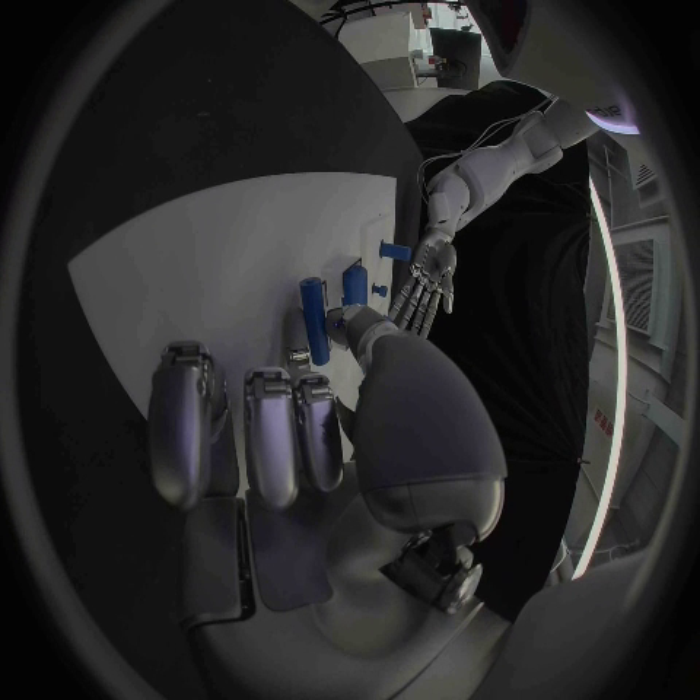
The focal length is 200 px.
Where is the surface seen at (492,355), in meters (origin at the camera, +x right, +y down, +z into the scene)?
(0.553, 0.018, 0.617)

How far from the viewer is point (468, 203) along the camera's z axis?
34.2cm

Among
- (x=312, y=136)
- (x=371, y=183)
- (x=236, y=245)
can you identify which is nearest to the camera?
(x=236, y=245)

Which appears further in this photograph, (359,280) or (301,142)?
(359,280)

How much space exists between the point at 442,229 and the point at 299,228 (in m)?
0.36

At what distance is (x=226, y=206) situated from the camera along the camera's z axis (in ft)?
0.27

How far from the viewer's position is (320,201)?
14.8cm

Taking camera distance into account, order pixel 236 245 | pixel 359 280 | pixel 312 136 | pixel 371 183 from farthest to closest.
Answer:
pixel 371 183 > pixel 359 280 > pixel 312 136 > pixel 236 245

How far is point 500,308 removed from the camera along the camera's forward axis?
589 millimetres

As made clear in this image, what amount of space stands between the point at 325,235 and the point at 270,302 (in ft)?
0.25

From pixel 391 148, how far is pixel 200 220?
33.2cm

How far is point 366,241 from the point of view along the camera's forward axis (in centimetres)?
24.3

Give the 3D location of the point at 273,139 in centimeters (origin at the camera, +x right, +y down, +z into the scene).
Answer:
(-4.6, -10.7, 9.3)

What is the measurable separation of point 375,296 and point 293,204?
0.679ft

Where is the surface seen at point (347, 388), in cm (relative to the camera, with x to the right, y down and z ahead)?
(0.4, 4.7, 29.2)

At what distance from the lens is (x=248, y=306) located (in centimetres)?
11.1

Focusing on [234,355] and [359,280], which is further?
[359,280]

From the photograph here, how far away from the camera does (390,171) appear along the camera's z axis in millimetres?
278

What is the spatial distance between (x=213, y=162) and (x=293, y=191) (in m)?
0.06

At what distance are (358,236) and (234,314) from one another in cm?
16.9

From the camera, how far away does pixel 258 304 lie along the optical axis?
118 mm

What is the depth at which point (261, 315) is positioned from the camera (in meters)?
0.12
